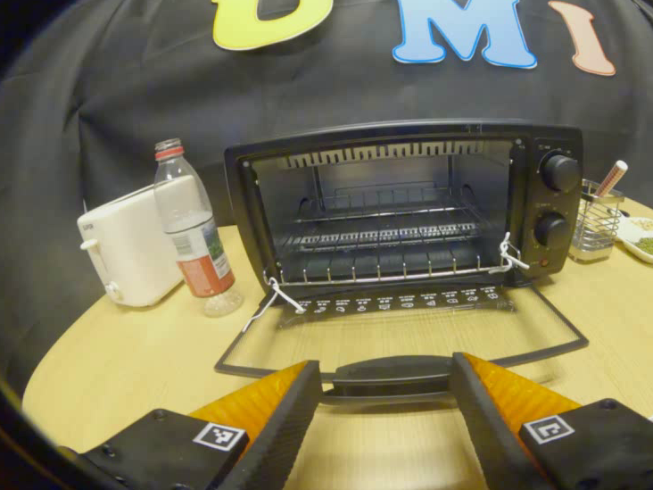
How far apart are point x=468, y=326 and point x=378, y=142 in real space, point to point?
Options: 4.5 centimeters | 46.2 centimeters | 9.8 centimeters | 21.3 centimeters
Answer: 21.3 centimeters
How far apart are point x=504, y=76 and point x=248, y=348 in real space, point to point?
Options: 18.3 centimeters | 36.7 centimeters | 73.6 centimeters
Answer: 73.6 centimeters
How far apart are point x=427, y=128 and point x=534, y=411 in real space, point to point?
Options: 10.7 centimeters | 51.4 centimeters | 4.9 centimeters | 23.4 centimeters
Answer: 23.4 centimeters
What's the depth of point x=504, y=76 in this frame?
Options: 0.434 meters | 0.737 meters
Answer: 0.434 meters
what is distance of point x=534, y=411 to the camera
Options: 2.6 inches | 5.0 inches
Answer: 2.6 inches
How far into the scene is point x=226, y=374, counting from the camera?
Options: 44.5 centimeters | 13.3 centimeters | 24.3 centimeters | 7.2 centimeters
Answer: 24.3 centimeters
